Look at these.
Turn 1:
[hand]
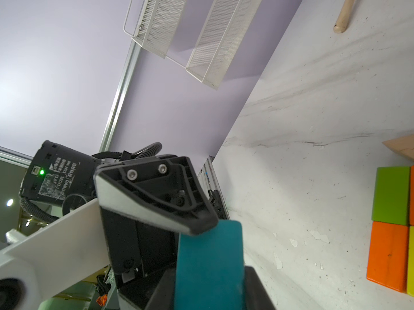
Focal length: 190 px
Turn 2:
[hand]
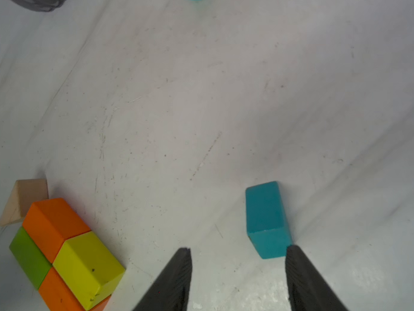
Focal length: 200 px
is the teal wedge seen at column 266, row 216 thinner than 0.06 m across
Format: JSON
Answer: {"answer": true}
